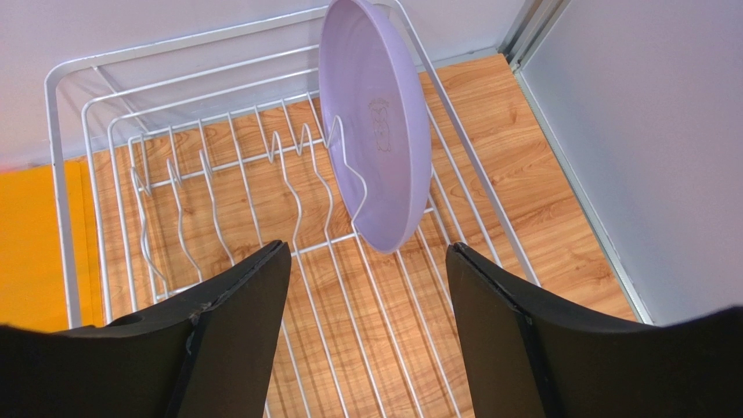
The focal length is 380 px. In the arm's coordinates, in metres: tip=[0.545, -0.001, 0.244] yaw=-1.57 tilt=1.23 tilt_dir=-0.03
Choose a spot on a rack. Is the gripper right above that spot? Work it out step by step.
Rack: pixel (54, 139)
Spot straight below the gripper: (350, 304)
Offset right in the image ≈ -0.225 m
Offset up in the image ≈ 0.108 m
Image right, in the arm's axes = (cos(yaw), sin(yaw)) = (cos(-1.57), sin(-1.57)) = (0.001, -1.000)
Image up, in the arm's axes = (-sin(yaw), cos(yaw)) = (1.000, 0.001)
Move = offset right × image right + offset up × image up = -0.225 × (0.001, -1.000) + 0.108 × (1.000, 0.001) = (0.108, 0.225) m
Goal = tip + move = (0.545, -0.001) + (0.108, 0.225) = (0.653, 0.224) m
Length of the move = √(0.108² + 0.225²) = 0.250 m
Lined up (within 0.02 m)? 0.250 ≥ 0.02, so no
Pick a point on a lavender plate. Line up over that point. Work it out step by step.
Lavender plate: pixel (375, 130)
Spot straight below the gripper: (350, 304)
Offset right in the image ≈ 0.017 m
Offset up in the image ≈ 0.133 m
Image right, in the arm's axes = (cos(yaw), sin(yaw)) = (cos(-1.57), sin(-1.57)) = (0.001, -1.000)
Image up, in the arm's axes = (-sin(yaw), cos(yaw)) = (1.000, 0.001)
Move = offset right × image right + offset up × image up = 0.017 × (0.001, -1.000) + 0.133 × (1.000, 0.001) = (0.133, -0.017) m
Goal = tip + move = (0.545, -0.001) + (0.133, -0.017) = (0.678, -0.018) m
Length of the move = √(0.133² + (-0.017)²) = 0.134 m
Lined up before the move (within 0.02 m)? 0.134 ≥ 0.02, so no
